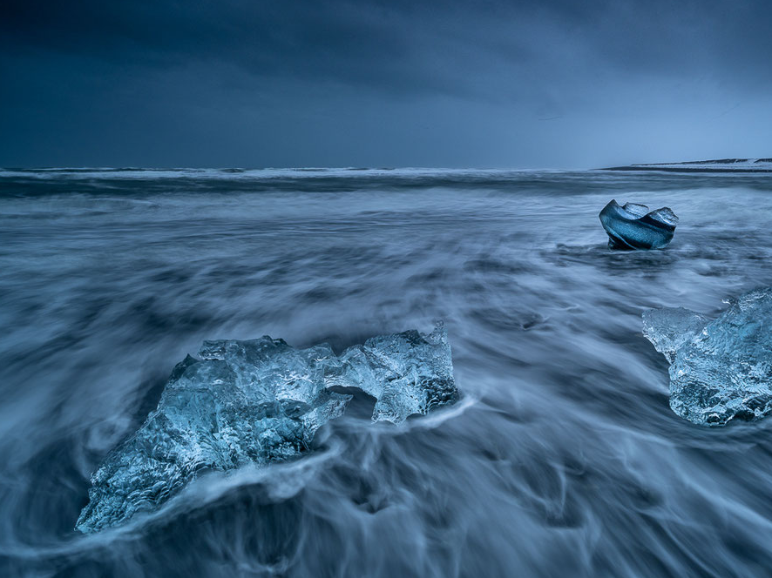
From this vantage point, how far off is the large ice chunk near (260, 412) in inches? Roughly is fine. Don't use digits.
forty-six inches
What's the length of the vector from the large ice chunk near (260, 412) to the point at (381, 383) in inches? Roughly is fine. Don't use digits.
thirteen inches
Compare the depth of the point at (216, 433) and the point at (381, 383). Which is farther?
the point at (381, 383)
Distance of the point at (472, 468) from the lens in inches? Roughly is fine. Don't use digits.
forty-eight inches
Would the point at (228, 499) be more than 20 inches from the camera in this shot? Yes or no?
yes
Between the point at (228, 499) and the point at (216, 433), what's the distance in inches? Roughly is fine. Don't use digits.
six inches
